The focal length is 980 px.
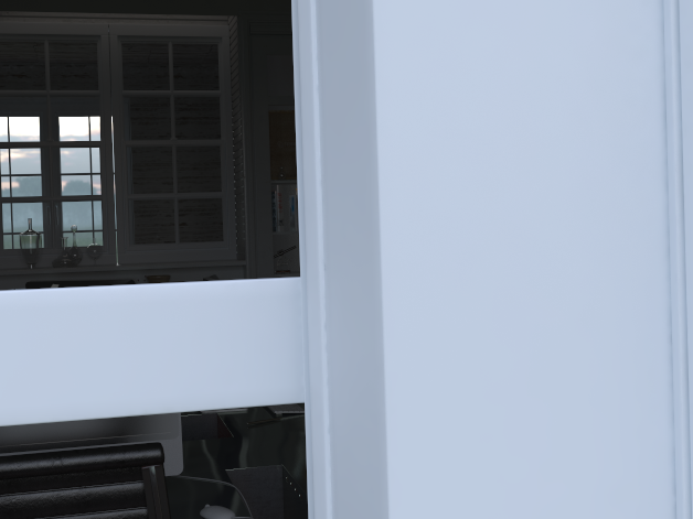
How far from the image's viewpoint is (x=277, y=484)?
280 cm

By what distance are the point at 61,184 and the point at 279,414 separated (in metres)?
2.95

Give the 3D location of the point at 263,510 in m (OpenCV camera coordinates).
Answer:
(-0.24, 0.71, 2.79)

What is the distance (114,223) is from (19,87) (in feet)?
3.21

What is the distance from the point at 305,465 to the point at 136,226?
11.5ft

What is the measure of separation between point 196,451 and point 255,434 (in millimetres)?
264

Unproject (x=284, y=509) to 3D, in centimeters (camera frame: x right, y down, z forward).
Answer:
(-18, 71, 280)

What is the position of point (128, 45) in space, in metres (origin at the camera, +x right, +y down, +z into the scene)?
(-1.34, -1.31, 5.94)

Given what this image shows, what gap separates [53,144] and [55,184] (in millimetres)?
238

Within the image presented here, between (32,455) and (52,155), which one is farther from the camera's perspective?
(52,155)

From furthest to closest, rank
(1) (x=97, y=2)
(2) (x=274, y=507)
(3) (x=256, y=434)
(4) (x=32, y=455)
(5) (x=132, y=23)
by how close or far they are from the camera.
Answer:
(5) (x=132, y=23) → (1) (x=97, y=2) → (3) (x=256, y=434) → (2) (x=274, y=507) → (4) (x=32, y=455)

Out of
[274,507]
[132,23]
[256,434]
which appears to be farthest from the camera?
[132,23]

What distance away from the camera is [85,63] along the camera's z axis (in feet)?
19.3

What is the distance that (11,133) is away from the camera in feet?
19.0

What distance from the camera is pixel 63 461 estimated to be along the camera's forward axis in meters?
1.76

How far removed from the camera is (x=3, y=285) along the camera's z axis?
5.64m

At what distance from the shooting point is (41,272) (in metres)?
5.51

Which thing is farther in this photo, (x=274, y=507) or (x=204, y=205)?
(x=204, y=205)

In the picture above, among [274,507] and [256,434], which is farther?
[256,434]

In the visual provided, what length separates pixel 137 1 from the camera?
560 cm

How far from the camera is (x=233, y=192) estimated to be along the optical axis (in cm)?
610

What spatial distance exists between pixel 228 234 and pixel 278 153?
1.97ft

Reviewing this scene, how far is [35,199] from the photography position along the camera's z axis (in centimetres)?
580
